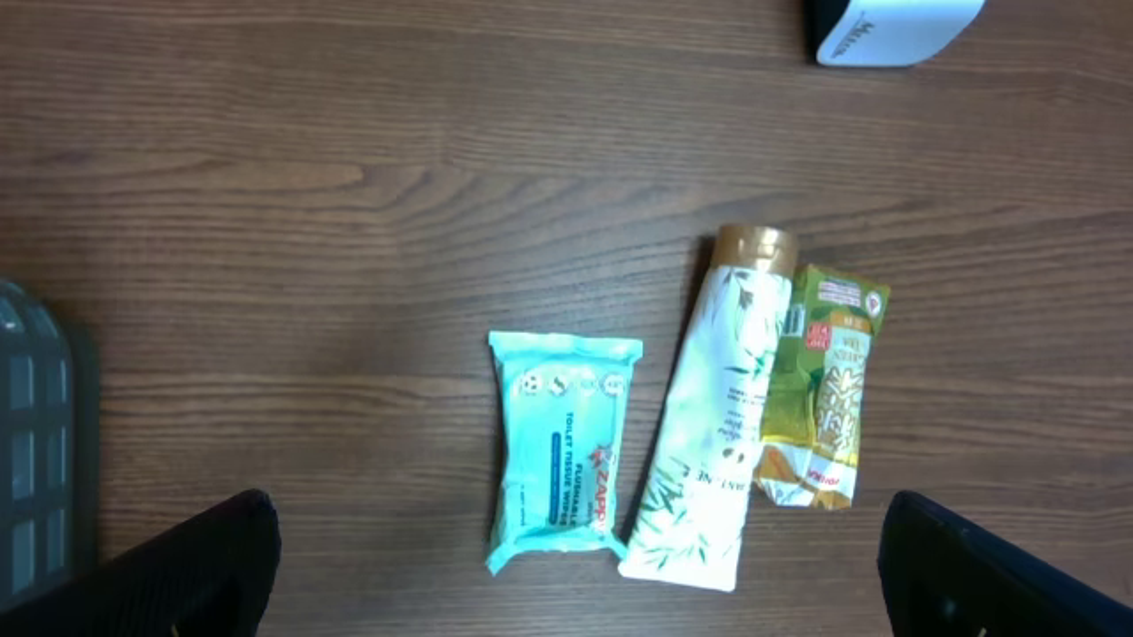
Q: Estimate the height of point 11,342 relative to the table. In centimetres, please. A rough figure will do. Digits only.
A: 9
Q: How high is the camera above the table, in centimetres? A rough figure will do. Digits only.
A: 34
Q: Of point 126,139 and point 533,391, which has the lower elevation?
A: point 126,139
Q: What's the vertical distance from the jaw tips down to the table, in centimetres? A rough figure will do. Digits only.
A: 24
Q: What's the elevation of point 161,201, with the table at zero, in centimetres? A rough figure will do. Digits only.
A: 0
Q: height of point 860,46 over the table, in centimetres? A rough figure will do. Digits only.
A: 2
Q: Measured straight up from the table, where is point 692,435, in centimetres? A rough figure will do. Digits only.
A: 3
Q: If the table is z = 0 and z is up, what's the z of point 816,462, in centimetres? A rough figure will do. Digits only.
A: 4
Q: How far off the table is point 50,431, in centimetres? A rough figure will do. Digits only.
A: 6
